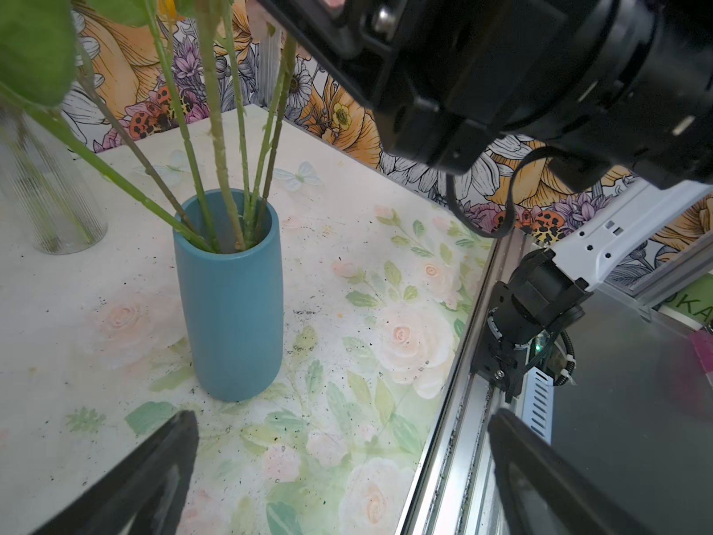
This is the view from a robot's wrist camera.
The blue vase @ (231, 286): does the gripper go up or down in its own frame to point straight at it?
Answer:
In gripper coordinates, the vertical direction toward the blue vase @ (231, 286) is down.
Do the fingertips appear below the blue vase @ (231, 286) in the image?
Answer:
Yes.
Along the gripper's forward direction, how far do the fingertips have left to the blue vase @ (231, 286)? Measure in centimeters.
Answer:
In the gripper's forward direction, the gap from the tips to the blue vase @ (231, 286) measures 11.6 centimeters.
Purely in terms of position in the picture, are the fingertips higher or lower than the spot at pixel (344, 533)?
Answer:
The fingertips are higher in the picture.
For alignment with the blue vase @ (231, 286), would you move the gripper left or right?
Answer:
Relative to the gripper, the blue vase @ (231, 286) is on the left.
